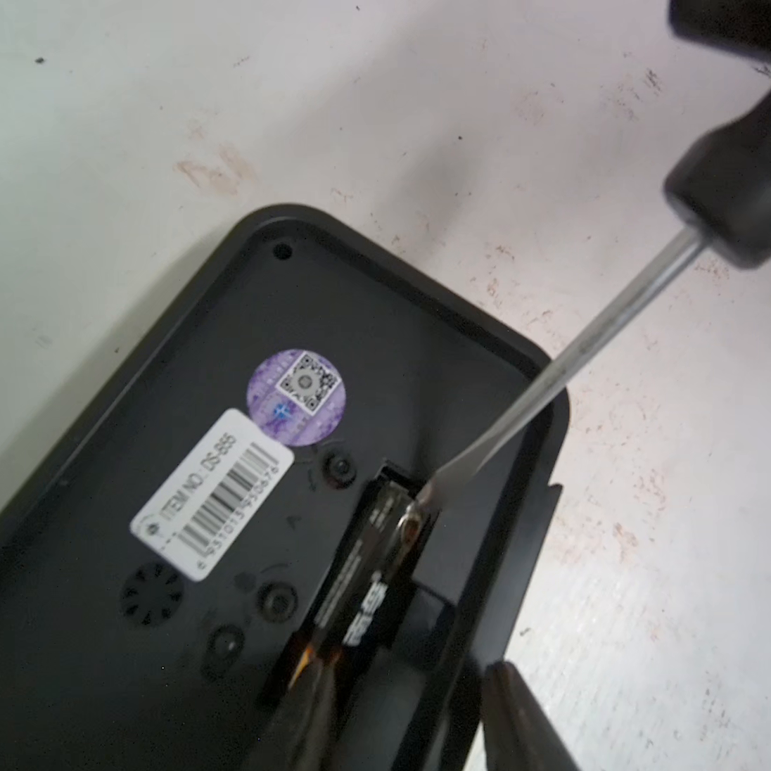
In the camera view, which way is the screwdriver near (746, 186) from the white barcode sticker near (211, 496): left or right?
right

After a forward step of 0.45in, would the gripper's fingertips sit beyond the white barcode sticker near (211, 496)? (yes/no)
no

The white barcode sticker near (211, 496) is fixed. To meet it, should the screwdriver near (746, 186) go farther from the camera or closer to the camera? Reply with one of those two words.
farther

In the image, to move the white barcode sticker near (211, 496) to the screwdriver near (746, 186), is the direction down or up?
up

